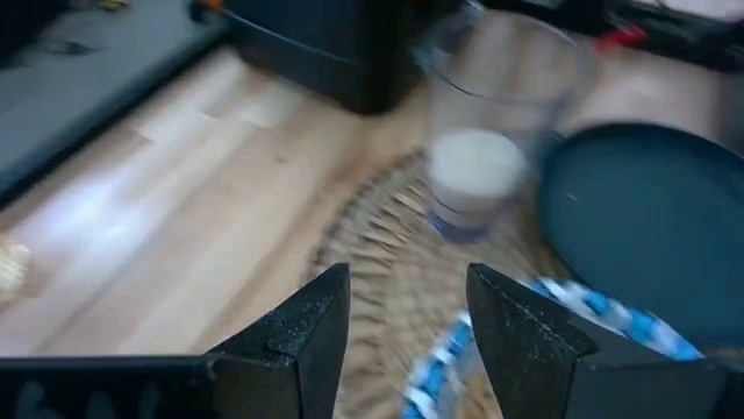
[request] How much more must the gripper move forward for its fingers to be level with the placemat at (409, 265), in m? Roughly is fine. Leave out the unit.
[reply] 0.16
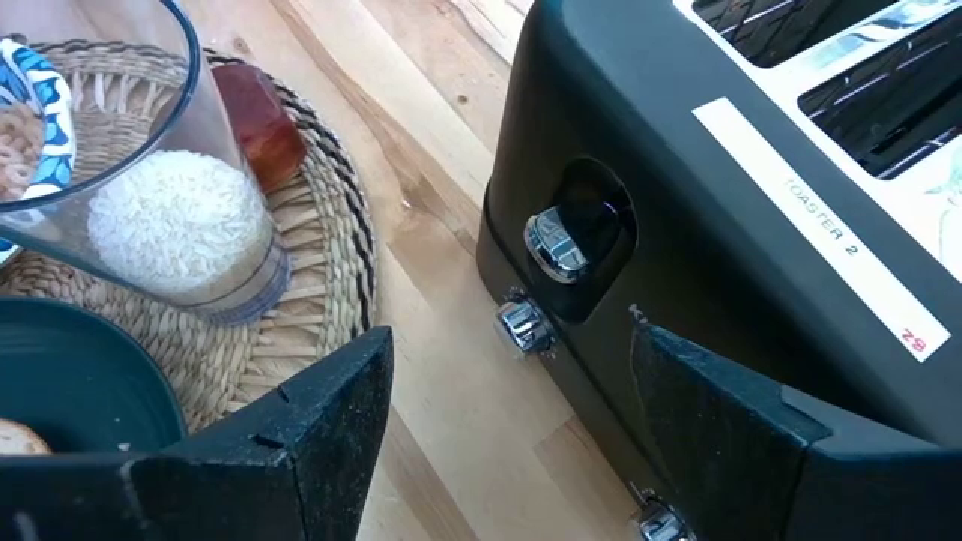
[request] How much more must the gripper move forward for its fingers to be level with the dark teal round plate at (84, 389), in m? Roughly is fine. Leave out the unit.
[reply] 0.10
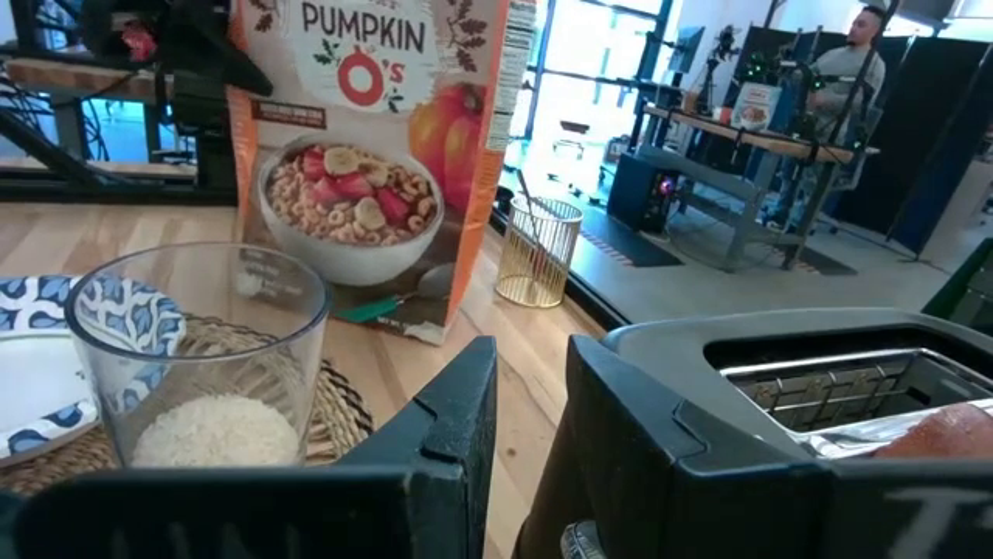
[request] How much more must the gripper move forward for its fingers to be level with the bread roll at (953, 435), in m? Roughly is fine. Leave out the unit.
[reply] 0.04
